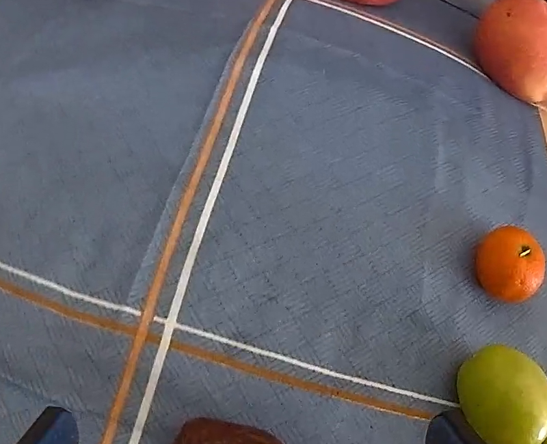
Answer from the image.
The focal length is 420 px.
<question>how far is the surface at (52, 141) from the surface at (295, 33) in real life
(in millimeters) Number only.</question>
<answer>150</answer>
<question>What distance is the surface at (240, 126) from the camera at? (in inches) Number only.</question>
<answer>7.9</answer>
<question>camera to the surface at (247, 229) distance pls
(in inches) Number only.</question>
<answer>7.0</answer>
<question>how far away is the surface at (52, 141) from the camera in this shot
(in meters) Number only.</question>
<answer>0.180</answer>
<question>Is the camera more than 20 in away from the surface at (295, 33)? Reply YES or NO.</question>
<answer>NO</answer>
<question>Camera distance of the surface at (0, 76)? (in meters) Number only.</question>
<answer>0.193</answer>
